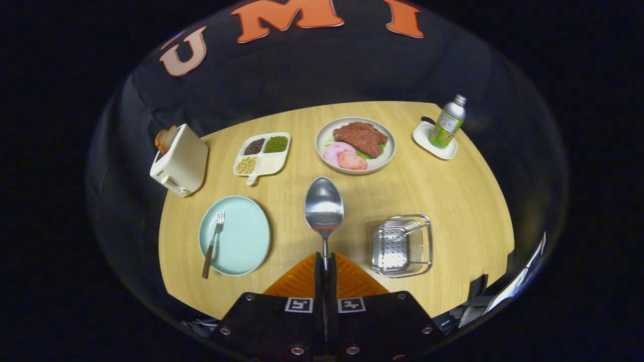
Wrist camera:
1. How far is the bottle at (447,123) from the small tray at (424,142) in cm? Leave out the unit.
10.7
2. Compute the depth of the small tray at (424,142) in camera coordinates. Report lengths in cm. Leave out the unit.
39.6
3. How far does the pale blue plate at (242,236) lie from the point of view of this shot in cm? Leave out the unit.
32.1
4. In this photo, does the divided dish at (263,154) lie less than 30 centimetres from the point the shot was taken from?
no
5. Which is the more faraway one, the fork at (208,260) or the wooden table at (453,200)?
wooden table
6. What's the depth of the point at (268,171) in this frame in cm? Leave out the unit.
39.9
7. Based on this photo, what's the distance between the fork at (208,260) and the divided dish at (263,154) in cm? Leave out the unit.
34.6
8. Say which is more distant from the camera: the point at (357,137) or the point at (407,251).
point at (357,137)
